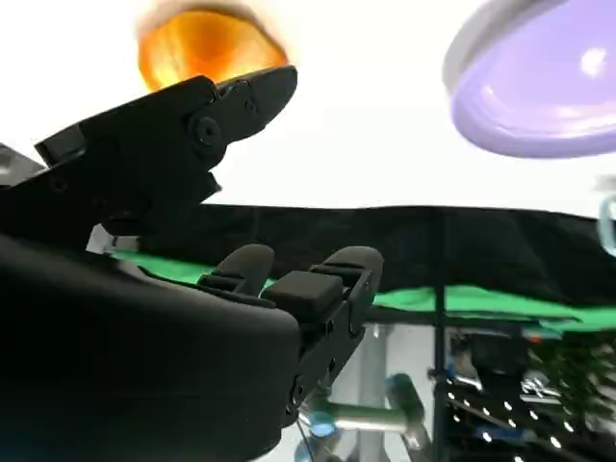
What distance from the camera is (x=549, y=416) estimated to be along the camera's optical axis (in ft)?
13.608

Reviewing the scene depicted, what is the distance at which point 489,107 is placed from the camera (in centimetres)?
29.2

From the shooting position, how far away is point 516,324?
127.5cm

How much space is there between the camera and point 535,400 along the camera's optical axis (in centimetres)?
406.3

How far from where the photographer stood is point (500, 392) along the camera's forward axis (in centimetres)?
309.7

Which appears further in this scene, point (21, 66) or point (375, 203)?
point (375, 203)

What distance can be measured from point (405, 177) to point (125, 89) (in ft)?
1.016

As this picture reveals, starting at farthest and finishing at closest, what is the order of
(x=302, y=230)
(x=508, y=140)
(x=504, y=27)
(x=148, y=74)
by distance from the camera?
(x=302, y=230), (x=508, y=140), (x=148, y=74), (x=504, y=27)

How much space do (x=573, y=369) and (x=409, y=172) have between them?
4.336m

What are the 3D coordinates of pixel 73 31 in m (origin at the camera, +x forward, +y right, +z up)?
(0.248, -0.156, 0.136)

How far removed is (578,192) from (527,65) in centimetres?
28.6

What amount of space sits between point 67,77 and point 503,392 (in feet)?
11.884

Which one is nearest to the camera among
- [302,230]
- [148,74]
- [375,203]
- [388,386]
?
[148,74]

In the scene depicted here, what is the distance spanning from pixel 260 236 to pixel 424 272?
38.5 centimetres

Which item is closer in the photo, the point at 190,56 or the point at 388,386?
the point at 190,56

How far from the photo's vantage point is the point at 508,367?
291.3cm

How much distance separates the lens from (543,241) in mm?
868

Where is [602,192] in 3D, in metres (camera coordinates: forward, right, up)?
(0.450, 0.355, 0.050)

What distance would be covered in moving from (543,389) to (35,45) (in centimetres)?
489.9

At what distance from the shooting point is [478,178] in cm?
44.4

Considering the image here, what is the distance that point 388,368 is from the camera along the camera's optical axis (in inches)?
59.94

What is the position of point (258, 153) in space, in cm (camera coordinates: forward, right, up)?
(41.5, -5.5, 8.9)
